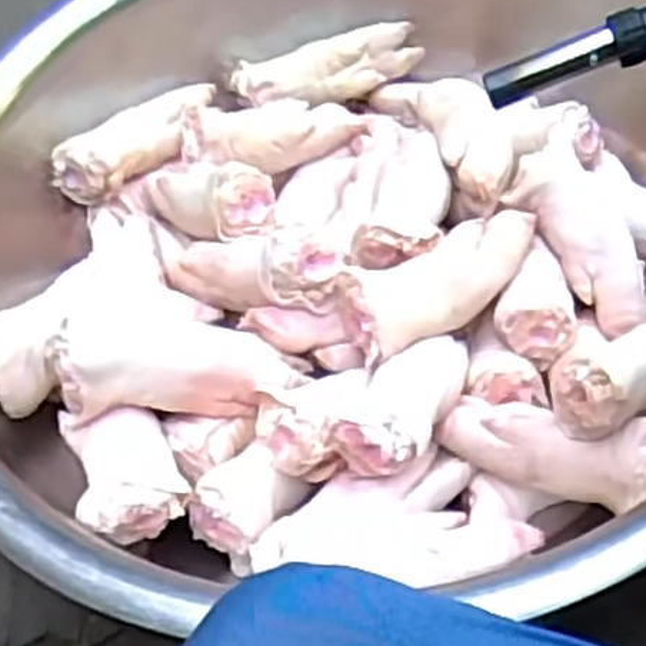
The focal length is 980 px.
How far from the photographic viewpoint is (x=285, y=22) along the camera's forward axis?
1028mm

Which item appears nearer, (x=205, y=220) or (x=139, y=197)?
(x=205, y=220)

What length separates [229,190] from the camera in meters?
0.79

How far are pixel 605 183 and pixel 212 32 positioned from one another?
16.82 inches

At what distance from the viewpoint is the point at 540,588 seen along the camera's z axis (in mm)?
544

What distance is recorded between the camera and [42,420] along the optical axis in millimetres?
767

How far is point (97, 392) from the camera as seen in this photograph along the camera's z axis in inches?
27.60

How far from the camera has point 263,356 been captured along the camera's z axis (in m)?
0.75

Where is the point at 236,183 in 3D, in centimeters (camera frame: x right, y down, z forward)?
(-6.7, -11.0, 78.7)

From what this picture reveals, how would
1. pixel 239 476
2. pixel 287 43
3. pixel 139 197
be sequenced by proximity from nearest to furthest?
pixel 239 476 → pixel 139 197 → pixel 287 43

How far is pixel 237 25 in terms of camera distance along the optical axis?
101.4cm

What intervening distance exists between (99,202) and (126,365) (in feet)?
0.90

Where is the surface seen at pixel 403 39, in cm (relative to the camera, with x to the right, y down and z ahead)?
(8.3, -29.0, 100.5)

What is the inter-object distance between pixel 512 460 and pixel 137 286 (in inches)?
12.53

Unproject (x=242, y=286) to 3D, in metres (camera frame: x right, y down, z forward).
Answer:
(-0.061, -0.028, 0.761)

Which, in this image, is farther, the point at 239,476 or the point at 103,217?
the point at 103,217

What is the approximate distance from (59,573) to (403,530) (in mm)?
216

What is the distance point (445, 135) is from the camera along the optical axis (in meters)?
0.85

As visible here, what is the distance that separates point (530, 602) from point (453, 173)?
43.1 cm

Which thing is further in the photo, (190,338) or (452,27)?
(452,27)

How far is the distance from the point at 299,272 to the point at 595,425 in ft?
0.80

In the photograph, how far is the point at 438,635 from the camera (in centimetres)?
33.7

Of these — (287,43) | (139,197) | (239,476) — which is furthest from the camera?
(287,43)
